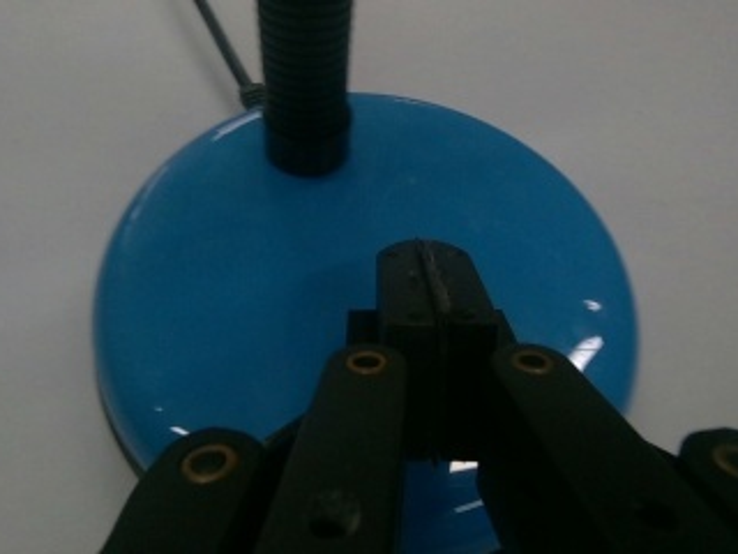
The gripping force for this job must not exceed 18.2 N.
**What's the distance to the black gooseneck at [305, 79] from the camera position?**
Roughly 11.8 cm from the viewpoint.

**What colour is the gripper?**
The gripper is black.

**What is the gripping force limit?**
The gripping force limit is 18.2 N.

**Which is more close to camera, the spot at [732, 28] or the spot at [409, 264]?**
Looks like the spot at [409, 264].

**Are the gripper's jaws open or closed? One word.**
Closed

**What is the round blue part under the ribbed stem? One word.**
Base

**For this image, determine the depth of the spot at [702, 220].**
17.6 cm or so.

